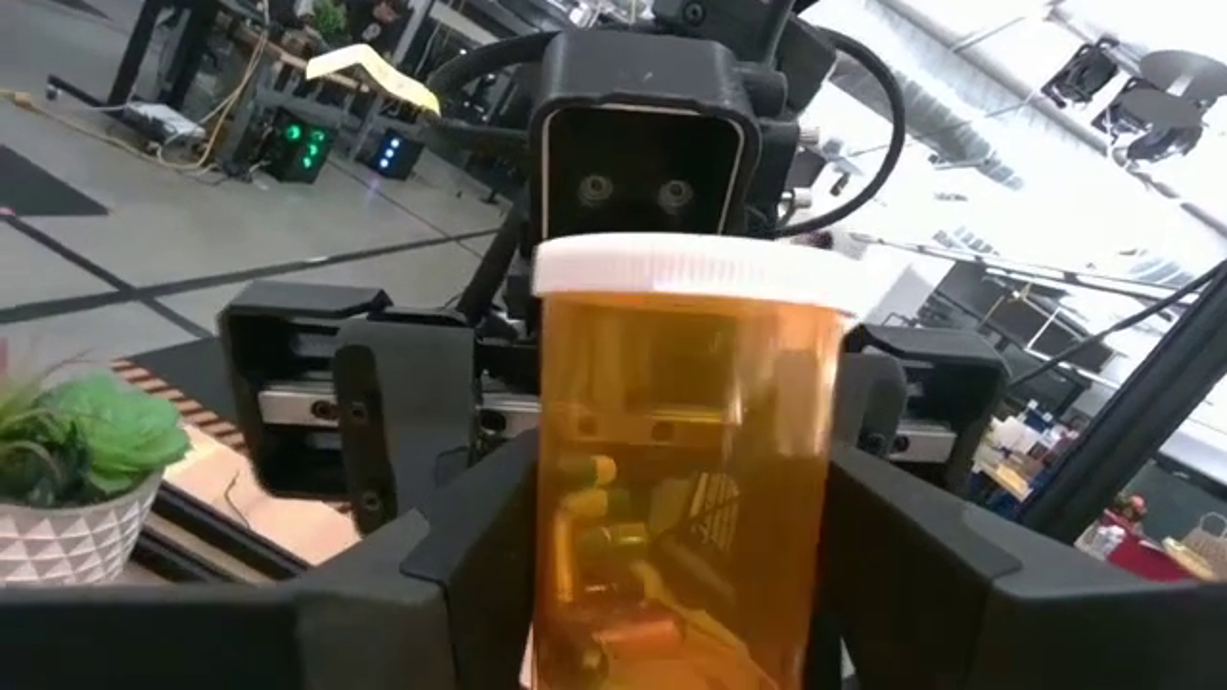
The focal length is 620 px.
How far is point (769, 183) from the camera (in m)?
0.205
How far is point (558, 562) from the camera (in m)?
0.083
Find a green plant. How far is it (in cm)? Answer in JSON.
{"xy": [91, 434], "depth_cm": 40.3}
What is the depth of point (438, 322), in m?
0.139
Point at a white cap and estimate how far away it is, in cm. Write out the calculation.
Pixel: (606, 261)
Edges: (536, 258), (859, 282)
Span in the image = sqrt((859 - 536)**2 + (282 - 258)**2) = 324 px
Real span ~ 4.3 cm
Distance = focal length * real span / span in the image = 620 * 4.3 / 324 = 8.2 cm
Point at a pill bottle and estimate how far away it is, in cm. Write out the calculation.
Pixel: (696, 322)
Edges: (539, 461), (827, 463)
Span in the image = sqrt((827 - 539)**2 + (463 - 461)**2) = 288 px
Real span ~ 3.9 cm
Distance = focal length * real span / span in the image = 620 * 3.9 / 288 = 8.4 cm
